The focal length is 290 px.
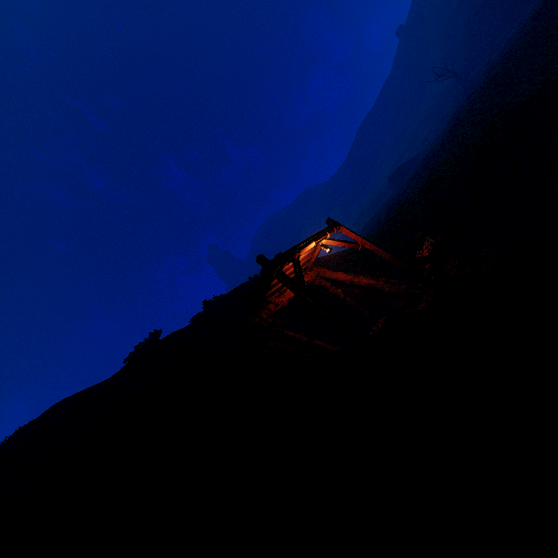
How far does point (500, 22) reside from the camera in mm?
40263

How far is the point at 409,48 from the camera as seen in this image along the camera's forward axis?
73.4m

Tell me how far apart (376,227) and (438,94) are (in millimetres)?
44654

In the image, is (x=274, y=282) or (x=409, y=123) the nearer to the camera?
(x=274, y=282)

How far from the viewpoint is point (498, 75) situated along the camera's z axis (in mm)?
22250

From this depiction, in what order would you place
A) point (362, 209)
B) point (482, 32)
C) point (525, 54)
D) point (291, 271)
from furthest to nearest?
point (362, 209) > point (482, 32) > point (525, 54) > point (291, 271)

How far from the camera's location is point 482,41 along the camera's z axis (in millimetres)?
44194

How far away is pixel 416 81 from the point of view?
74106mm

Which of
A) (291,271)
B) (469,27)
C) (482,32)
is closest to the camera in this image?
(291,271)

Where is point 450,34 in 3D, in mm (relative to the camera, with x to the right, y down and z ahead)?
(32412, -46425, 53858)

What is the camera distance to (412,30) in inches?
2755

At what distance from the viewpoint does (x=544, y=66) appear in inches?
677

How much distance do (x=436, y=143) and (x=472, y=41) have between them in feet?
80.1

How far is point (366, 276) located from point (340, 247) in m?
66.3

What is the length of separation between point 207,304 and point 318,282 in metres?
6.76

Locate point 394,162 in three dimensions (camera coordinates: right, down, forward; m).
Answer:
(28.63, -29.04, 71.26)

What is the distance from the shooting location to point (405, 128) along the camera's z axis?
7607 centimetres

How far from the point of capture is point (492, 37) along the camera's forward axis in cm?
4230

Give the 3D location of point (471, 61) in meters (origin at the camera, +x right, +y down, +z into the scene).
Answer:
(32.54, -36.79, 48.00)

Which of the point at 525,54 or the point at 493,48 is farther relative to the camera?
the point at 493,48

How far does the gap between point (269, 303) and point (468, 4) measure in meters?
69.1

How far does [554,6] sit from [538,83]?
25.2 ft

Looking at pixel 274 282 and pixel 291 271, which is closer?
pixel 274 282
